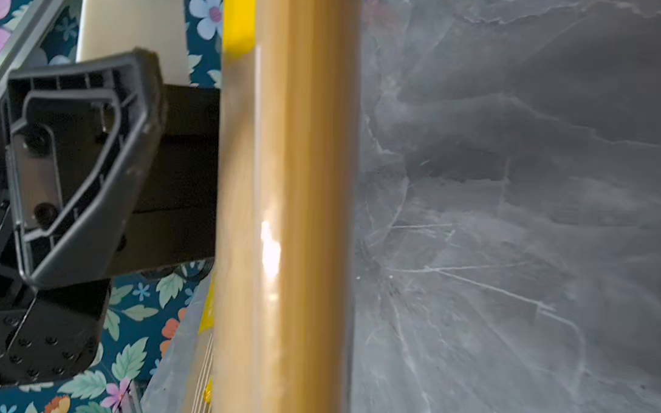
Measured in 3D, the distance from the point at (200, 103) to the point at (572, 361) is 22 centimetres.
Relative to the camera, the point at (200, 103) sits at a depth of 17 centimetres.
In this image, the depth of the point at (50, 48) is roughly 59 centimetres.
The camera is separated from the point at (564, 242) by 26 centimetres.
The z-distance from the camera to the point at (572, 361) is 23 centimetres.
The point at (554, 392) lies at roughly 23 centimetres from the camera.
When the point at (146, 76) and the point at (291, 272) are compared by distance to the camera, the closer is the point at (291, 272).
